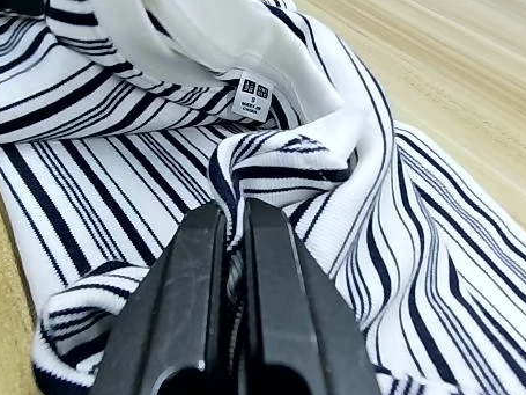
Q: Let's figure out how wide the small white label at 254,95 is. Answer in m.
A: I'd say 0.015 meters.
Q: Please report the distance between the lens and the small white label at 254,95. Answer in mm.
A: About 137 millimeters.
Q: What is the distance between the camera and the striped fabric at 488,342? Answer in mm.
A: Somewhere near 106 millimeters.
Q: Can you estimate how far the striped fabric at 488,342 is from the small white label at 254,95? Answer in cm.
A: Somewhere around 11.2 centimeters.
